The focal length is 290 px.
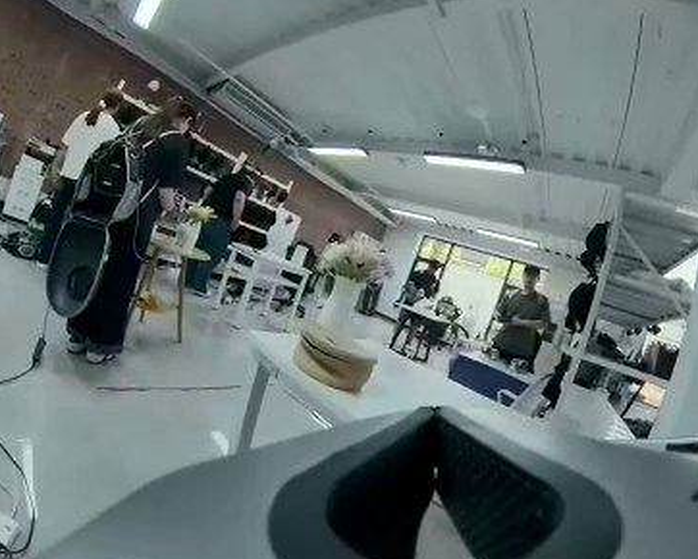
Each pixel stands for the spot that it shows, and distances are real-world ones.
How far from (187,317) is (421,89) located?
3163 millimetres

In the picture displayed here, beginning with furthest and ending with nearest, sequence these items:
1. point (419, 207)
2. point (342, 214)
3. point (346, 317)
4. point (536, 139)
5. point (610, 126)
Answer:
point (342, 214)
point (419, 207)
point (536, 139)
point (610, 126)
point (346, 317)

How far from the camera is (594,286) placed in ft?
3.541

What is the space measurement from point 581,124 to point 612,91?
0.512m

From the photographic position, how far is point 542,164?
8.039ft

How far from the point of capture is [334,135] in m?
4.492

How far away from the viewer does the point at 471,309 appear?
14.459ft

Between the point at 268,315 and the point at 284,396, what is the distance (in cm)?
199.3

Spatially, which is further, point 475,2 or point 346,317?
point 475,2

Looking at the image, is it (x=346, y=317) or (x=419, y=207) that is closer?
(x=346, y=317)

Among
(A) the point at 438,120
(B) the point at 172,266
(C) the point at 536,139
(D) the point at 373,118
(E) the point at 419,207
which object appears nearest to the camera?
(C) the point at 536,139

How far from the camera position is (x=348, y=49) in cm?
236.1

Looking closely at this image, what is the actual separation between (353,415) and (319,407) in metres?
0.093

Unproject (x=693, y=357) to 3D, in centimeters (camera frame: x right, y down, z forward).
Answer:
(126.9, 33.8, 60.3)

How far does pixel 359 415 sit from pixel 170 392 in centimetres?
152.4

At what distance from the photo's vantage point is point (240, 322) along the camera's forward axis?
10.178ft

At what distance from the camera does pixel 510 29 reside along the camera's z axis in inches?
53.40

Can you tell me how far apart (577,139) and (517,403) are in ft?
8.076

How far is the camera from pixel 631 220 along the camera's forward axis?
1.134 metres

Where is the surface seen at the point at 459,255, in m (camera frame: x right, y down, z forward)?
(1.843, -0.403, 4.621)

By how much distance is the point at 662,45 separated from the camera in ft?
2.416

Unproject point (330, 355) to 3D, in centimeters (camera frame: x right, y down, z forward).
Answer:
(-4.4, 17.1, 66.1)

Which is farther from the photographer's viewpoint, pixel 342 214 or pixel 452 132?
pixel 342 214
